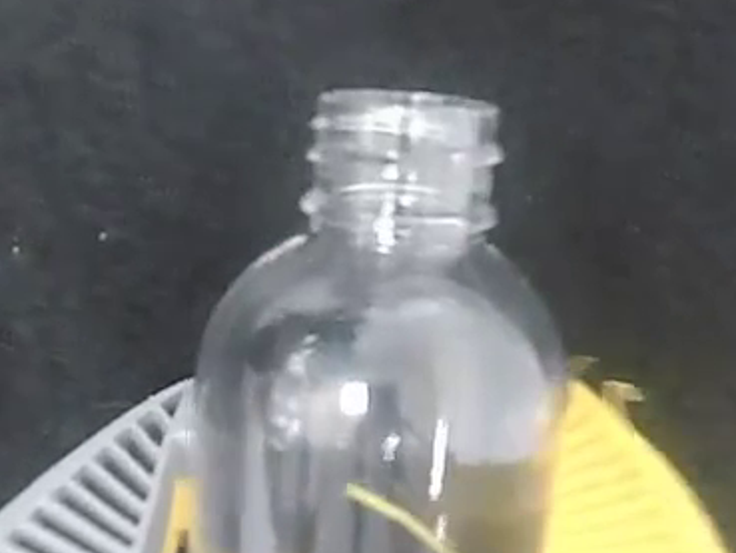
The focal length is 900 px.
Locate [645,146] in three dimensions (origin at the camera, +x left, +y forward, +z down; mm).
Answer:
(-41, 137, -19)

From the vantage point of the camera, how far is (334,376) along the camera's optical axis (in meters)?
0.096

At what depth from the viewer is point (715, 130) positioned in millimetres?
139

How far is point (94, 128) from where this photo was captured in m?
0.116

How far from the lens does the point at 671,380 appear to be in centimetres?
14.7

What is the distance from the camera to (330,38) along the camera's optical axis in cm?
12.1

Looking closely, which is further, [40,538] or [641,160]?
[641,160]

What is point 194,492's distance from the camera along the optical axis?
4.14 inches

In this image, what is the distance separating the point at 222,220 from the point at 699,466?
89 millimetres

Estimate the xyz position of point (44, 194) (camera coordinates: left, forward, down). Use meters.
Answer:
(0.042, 0.116, -0.011)

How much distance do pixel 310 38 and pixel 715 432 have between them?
0.300 feet

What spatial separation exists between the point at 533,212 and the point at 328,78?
0.120ft

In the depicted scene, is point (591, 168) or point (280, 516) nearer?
point (280, 516)

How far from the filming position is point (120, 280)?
121 mm

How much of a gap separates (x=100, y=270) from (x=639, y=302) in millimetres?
81

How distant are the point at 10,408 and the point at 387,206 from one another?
60mm

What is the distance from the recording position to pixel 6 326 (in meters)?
0.119

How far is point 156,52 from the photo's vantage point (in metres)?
0.116

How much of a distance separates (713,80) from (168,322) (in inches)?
3.43

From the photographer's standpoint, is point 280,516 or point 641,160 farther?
point 641,160

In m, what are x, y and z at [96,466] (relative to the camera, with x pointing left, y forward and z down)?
(0.032, 0.105, 0.022)
